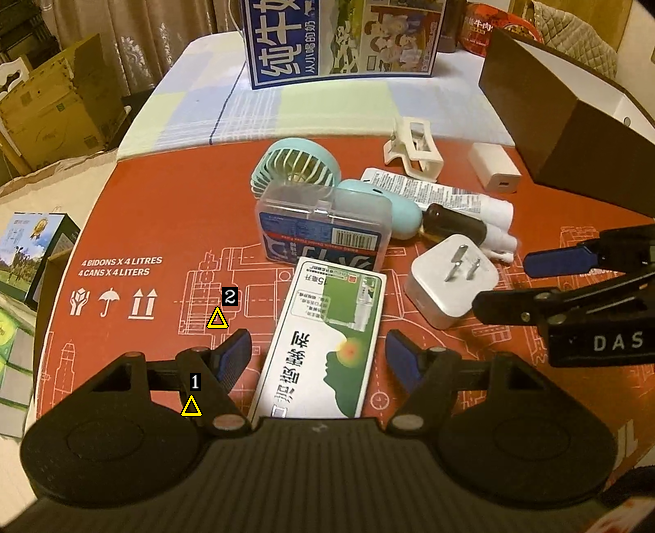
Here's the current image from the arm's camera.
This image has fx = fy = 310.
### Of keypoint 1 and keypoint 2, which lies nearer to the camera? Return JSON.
{"result": "keypoint 1"}

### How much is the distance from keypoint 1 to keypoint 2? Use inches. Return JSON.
{"result_in": 5.4}

